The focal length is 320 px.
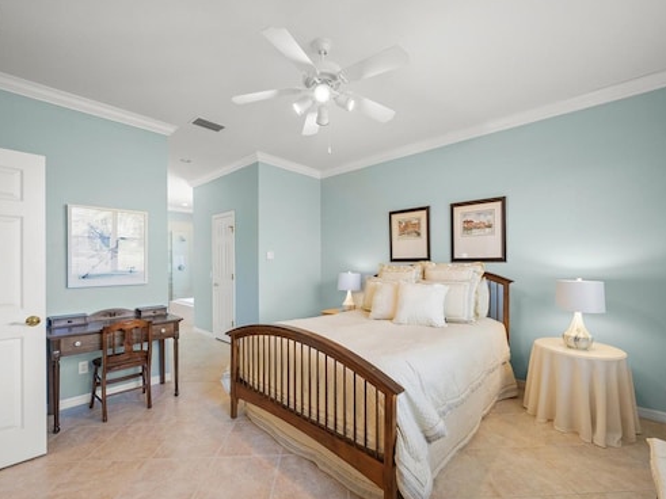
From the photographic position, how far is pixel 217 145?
419 centimetres

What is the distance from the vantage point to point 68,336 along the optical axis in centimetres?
258

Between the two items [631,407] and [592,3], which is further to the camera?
[631,407]

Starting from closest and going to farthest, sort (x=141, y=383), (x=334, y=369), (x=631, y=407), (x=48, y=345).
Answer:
(x=334, y=369), (x=631, y=407), (x=48, y=345), (x=141, y=383)

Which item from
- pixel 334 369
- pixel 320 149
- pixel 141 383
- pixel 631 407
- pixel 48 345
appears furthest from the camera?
pixel 320 149

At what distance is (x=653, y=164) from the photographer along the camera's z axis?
8.39 ft

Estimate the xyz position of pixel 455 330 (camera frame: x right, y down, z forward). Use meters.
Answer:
(1.03, 0.68, 2.62)

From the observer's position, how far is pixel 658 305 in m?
2.50

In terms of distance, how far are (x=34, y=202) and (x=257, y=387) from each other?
2002mm

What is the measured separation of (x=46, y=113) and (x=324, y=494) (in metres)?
3.79

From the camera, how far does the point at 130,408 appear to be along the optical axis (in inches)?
114

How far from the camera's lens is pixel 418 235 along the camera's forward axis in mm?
4017

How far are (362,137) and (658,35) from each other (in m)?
2.54

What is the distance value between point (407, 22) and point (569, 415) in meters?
3.02

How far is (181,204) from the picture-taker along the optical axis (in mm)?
7920

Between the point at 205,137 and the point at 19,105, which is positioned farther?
the point at 205,137

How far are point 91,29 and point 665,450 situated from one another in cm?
385

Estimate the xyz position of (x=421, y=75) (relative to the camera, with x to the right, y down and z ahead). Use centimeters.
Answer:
(71, -140, 258)

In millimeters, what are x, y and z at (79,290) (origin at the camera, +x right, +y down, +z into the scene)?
(-2390, 397, 3032)

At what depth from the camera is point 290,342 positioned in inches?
92.4

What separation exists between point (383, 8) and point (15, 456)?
3644 mm

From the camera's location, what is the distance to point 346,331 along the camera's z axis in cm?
255

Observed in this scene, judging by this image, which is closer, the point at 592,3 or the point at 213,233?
the point at 592,3
